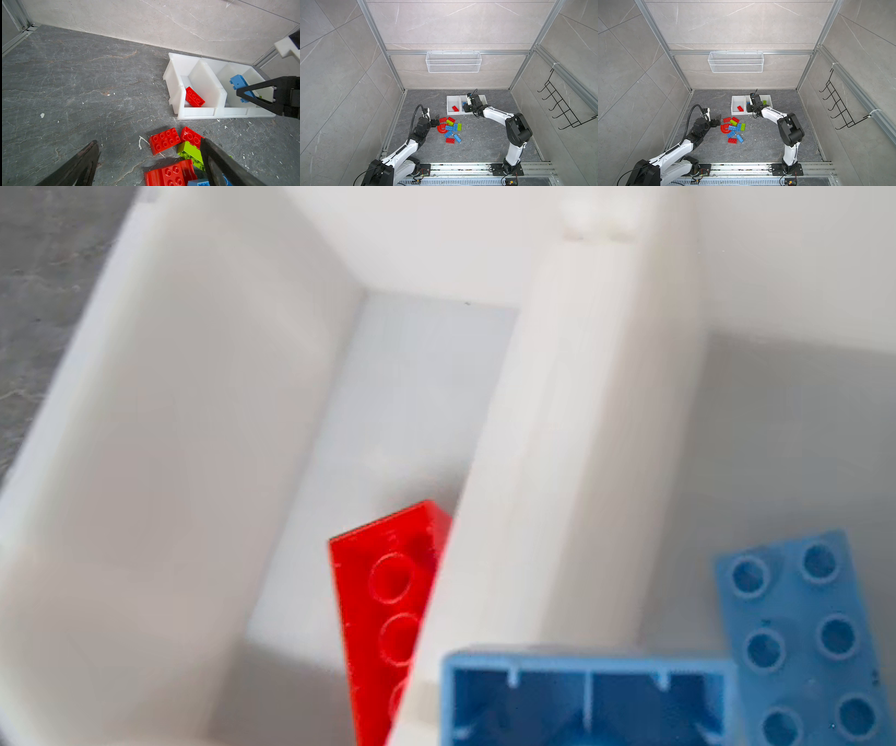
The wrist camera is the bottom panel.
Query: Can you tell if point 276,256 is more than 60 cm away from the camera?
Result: No
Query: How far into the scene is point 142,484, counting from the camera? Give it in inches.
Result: 8
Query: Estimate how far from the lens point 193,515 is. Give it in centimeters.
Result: 21
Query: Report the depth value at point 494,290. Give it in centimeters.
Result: 23
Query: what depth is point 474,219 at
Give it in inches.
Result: 8
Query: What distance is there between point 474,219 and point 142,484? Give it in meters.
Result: 0.10
